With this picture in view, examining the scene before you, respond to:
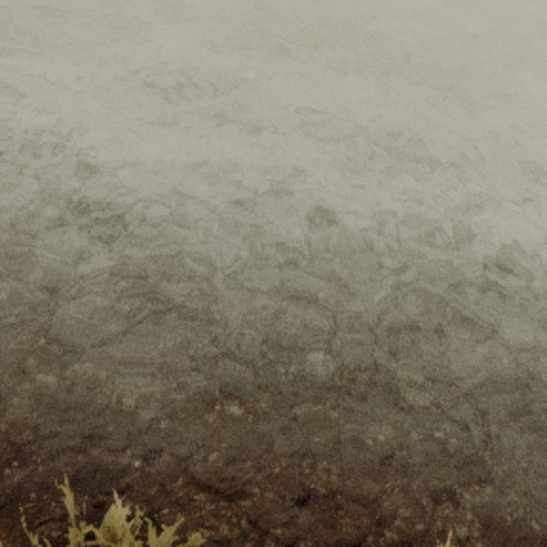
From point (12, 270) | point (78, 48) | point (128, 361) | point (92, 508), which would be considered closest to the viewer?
point (92, 508)

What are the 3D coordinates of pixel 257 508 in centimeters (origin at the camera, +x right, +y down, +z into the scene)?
(-4, 109, 316)

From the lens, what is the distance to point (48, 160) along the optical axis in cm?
521

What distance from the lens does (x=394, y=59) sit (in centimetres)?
830

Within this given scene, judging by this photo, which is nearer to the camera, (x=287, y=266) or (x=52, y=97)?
(x=287, y=266)

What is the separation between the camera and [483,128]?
276 inches

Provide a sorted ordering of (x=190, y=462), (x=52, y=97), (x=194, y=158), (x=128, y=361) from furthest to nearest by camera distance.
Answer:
(x=52, y=97) > (x=194, y=158) > (x=128, y=361) > (x=190, y=462)

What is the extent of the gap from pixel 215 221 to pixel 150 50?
332 centimetres

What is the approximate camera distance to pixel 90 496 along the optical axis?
10.3ft

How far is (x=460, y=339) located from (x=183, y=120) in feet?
11.3

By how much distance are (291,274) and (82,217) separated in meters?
1.54

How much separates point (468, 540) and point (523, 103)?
6528mm

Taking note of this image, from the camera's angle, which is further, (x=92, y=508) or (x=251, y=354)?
(x=251, y=354)

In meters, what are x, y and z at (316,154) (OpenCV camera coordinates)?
(0.43, -1.17, 5.89)

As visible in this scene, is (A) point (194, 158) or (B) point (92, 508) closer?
(B) point (92, 508)

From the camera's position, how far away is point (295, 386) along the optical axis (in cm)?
373

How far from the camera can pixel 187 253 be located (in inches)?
179

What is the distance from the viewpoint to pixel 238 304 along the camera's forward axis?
4196mm

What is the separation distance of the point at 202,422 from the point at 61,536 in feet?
2.53

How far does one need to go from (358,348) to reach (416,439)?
72 cm

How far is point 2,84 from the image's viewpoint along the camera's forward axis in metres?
6.06

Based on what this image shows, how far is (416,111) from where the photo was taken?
7.07 meters

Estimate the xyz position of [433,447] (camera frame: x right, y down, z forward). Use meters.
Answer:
(0.93, 0.97, 3.50)
